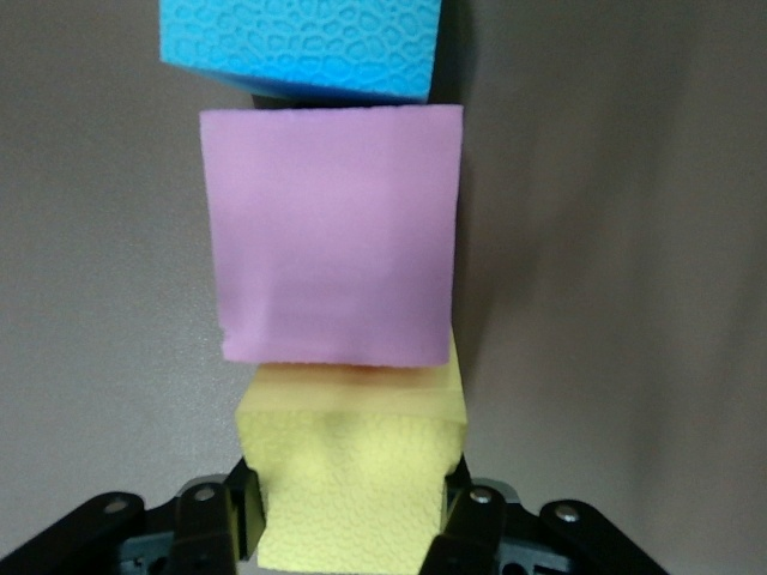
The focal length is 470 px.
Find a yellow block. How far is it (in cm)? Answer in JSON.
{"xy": [352, 479], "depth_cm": 12.3}
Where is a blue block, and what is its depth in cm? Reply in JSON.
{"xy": [299, 47], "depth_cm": 9.8}
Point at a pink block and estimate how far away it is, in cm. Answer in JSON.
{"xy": [332, 235], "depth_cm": 11.0}
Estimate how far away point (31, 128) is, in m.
0.153
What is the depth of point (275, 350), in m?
0.120
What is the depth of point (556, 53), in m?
0.156
